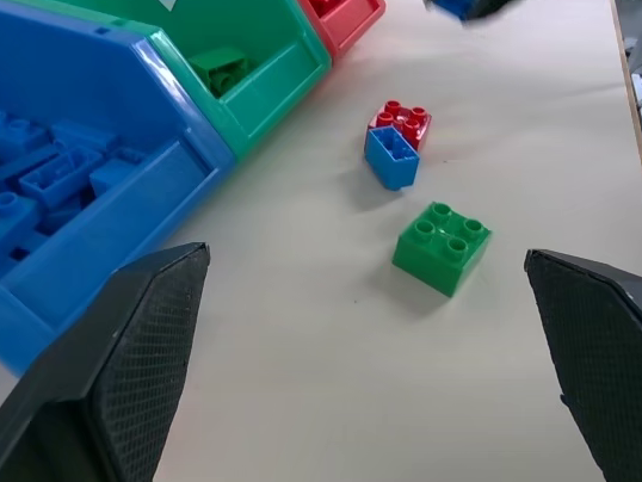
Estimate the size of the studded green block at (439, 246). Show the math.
Actual size ≈ 3.6 cm
Edge pixels: (420, 280), (458, 215)
Size in pixels = √((458 − 420)² + (280 − 215)²) = 75 px
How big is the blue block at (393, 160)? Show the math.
Actual size ≈ 3.7 cm
Edge pixels: (371, 130), (411, 184)
Size in pixels = √((411 − 371)² + (184 − 130)²) = 67 px
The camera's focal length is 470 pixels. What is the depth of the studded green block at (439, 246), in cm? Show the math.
Depth = focal length × actual size ÷ size in pixels = 470 × 3.6 ÷ 75 = 22.6 cm
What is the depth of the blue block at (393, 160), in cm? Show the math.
Depth = focal length × actual size ÷ size in pixels = 470 × 3.7 ÷ 67 = 26.0 cm
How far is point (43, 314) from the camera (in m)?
0.144
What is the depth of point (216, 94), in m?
0.281
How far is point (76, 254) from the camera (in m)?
0.157
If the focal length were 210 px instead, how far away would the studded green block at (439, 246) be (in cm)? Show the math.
Depth = focal length × actual size ÷ size in pixels = 210 × 3.6 ÷ 75 = 10.1 cm
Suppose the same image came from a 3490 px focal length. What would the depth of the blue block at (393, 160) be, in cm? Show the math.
Depth = focal length × actual size ÷ size in pixels = 3490 × 3.7 ÷ 67 = 192.7 cm
